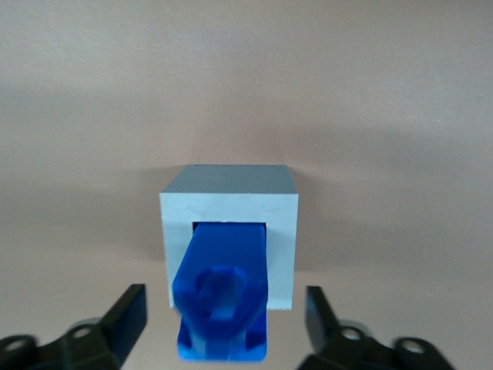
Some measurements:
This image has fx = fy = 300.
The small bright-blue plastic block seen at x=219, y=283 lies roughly 0.3 inches from the fingertips.
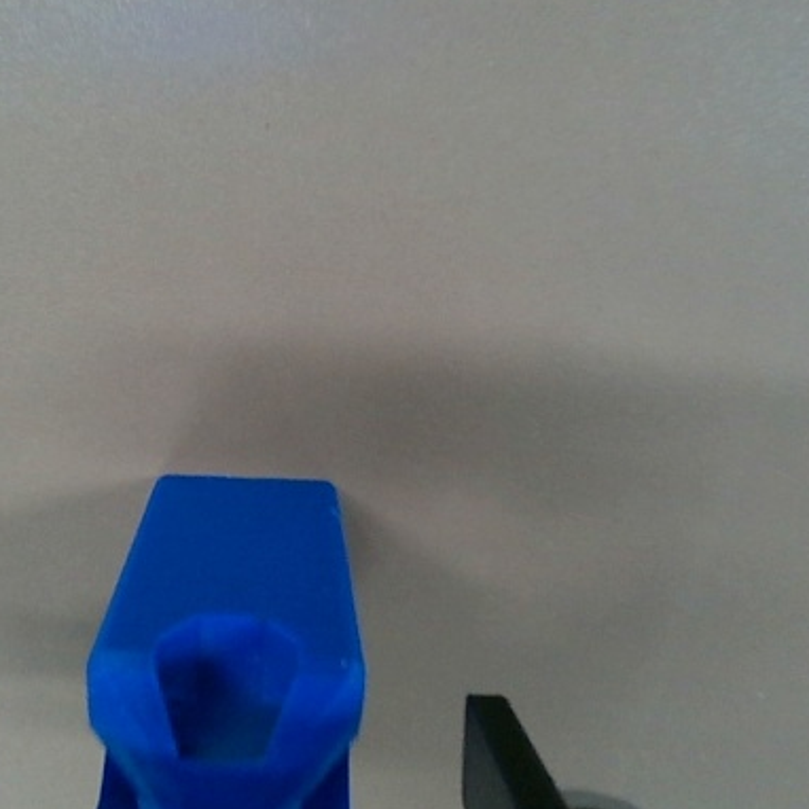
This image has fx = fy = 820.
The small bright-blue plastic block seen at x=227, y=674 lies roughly 0.7 inches from the fingertips.
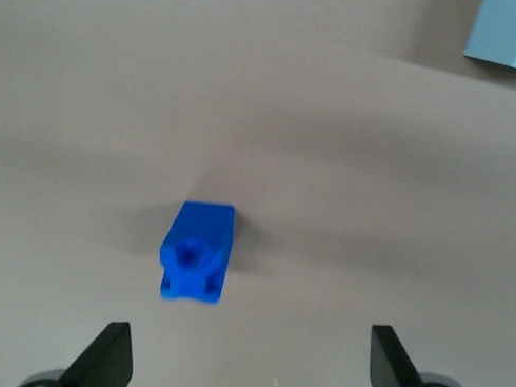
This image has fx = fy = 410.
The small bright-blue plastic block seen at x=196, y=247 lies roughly 6.2 inches from the fingertips.
